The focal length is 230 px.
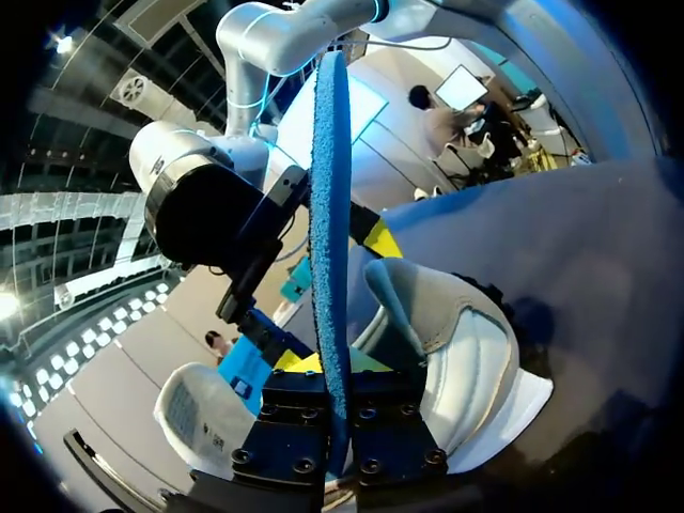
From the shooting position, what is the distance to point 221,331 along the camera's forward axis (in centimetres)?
225.0

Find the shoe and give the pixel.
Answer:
(465, 354)

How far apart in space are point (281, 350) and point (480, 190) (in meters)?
0.368

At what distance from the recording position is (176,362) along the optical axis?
5.544 feet

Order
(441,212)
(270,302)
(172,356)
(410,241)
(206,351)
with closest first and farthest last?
(441,212) < (410,241) < (172,356) < (206,351) < (270,302)

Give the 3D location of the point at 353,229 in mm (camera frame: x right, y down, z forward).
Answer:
(8, -20, 139)

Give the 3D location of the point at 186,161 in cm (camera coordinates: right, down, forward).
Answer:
(-9.1, -5.9, 10.1)

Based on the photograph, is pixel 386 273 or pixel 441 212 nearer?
pixel 386 273

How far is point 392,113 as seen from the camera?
5.325 feet

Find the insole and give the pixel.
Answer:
[329, 246]

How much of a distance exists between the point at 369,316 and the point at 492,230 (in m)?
0.237

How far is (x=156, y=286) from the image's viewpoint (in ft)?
15.092

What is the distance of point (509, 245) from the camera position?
0.185 m

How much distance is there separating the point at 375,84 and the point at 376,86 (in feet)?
0.057

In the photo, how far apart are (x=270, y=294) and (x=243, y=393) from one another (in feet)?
7.259

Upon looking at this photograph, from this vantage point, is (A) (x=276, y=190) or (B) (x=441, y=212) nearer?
(A) (x=276, y=190)

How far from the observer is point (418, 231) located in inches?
17.46

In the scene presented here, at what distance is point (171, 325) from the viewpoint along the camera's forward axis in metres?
1.906

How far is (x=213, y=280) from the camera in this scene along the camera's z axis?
98.86 inches
